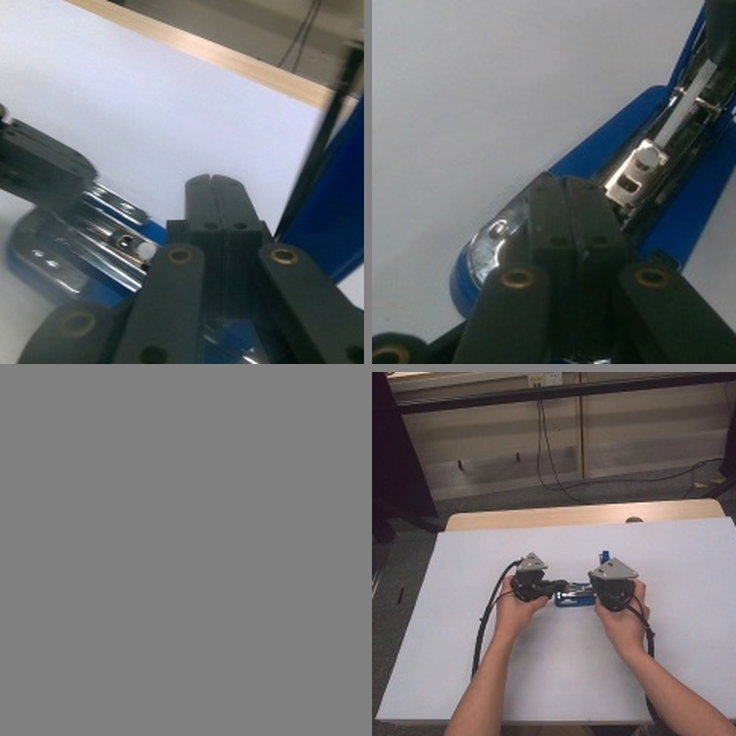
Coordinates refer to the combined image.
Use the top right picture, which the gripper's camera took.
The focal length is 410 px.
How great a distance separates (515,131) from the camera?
17.3 cm

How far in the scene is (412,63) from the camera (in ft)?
0.62

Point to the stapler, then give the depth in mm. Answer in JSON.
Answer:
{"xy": [649, 164], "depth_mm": 127}

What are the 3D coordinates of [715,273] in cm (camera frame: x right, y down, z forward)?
(5.6, 3.2, 14.7)

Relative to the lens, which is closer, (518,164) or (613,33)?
(518,164)

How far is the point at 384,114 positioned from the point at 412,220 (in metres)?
0.05

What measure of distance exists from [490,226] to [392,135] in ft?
0.23

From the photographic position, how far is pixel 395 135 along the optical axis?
16.1 centimetres

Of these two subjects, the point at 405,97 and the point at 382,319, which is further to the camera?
the point at 405,97

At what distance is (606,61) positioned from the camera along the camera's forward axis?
0.22 meters

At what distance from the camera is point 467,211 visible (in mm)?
145

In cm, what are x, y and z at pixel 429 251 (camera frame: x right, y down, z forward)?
(-4.1, 2.3, 13.3)

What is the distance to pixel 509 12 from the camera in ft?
0.76

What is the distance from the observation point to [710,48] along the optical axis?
114 millimetres

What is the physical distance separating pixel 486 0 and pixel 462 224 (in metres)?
0.15

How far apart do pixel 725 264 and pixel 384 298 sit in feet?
0.38

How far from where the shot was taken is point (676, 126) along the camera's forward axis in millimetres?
145

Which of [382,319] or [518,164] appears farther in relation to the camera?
[518,164]
